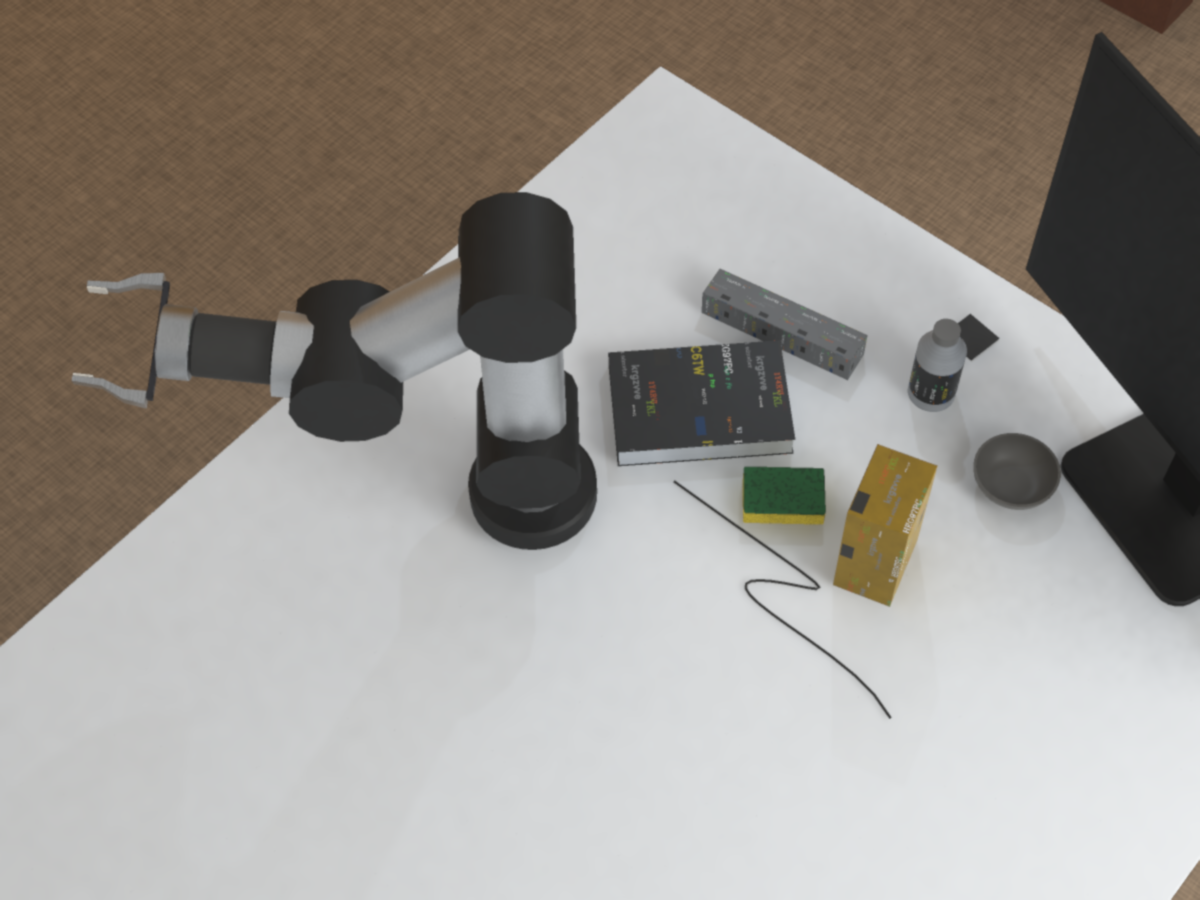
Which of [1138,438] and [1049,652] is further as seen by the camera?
[1138,438]

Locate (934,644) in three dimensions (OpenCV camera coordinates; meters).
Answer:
(0.357, 0.208, 1.923)

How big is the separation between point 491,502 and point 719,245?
46.7 cm

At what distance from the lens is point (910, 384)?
6.802ft

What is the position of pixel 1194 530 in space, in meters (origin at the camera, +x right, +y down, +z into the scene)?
(0.654, 0.089, 1.979)

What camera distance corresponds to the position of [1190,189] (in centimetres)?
172.3

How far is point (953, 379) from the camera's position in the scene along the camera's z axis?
2.028 meters

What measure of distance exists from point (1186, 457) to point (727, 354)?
520 mm

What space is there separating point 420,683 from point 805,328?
60.8cm

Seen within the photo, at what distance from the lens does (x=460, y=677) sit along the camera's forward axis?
1913mm

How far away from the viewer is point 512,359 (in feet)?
5.563

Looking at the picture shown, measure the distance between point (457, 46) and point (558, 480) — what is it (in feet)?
5.461

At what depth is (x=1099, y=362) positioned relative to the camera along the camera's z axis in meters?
2.110

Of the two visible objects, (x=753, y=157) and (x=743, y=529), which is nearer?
(x=743, y=529)

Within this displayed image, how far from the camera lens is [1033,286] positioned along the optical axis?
3026 mm

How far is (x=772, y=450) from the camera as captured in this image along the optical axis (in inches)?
80.53

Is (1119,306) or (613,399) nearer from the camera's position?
(1119,306)
